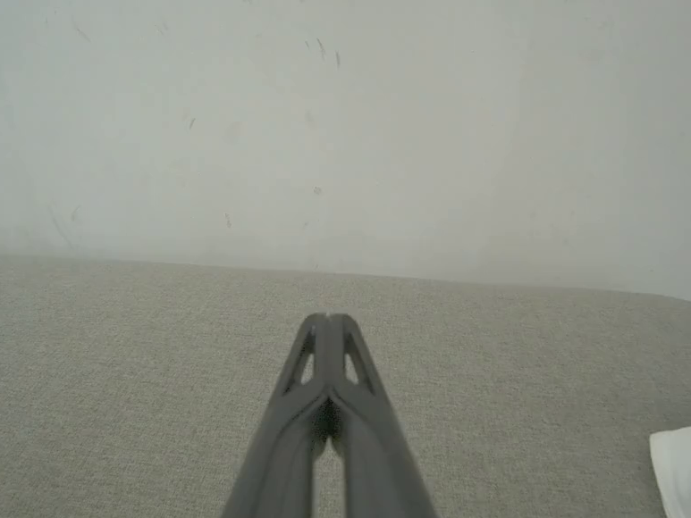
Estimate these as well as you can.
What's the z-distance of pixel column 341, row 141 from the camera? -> 532 mm
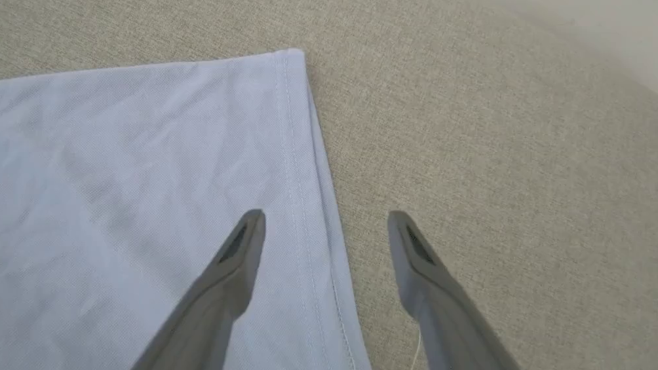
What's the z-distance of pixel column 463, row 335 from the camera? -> 65 mm
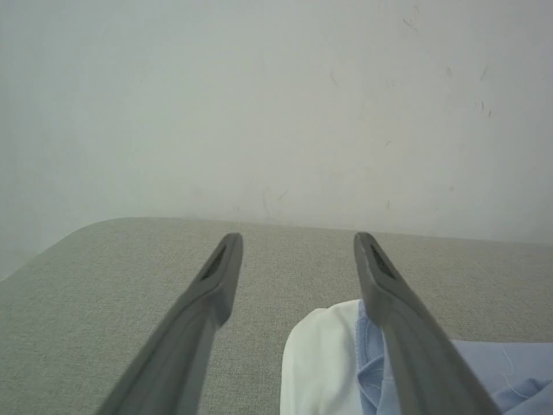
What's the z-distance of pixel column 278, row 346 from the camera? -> 249 mm
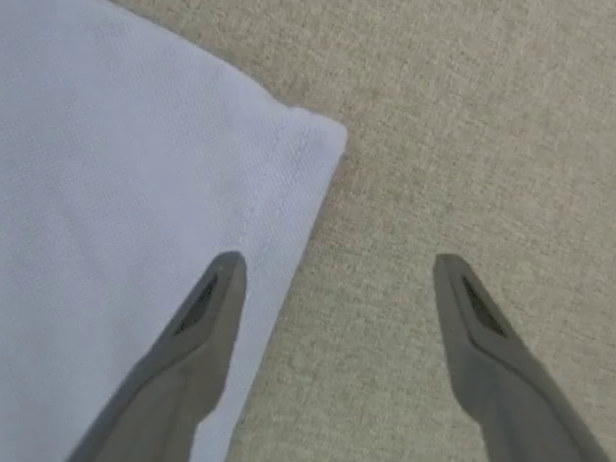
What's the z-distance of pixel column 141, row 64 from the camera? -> 130 mm
